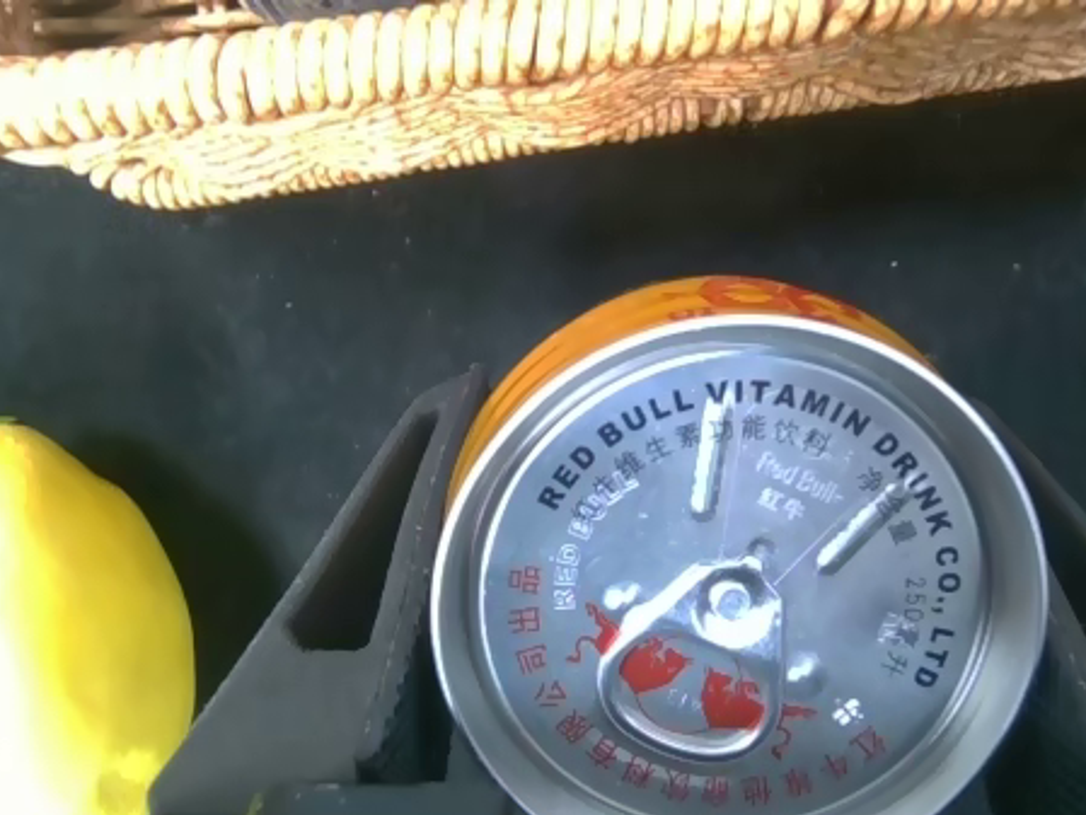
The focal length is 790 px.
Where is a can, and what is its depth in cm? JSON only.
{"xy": [736, 613], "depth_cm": 8.7}
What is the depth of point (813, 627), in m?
0.088
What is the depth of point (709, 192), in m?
0.145
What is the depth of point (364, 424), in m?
0.154
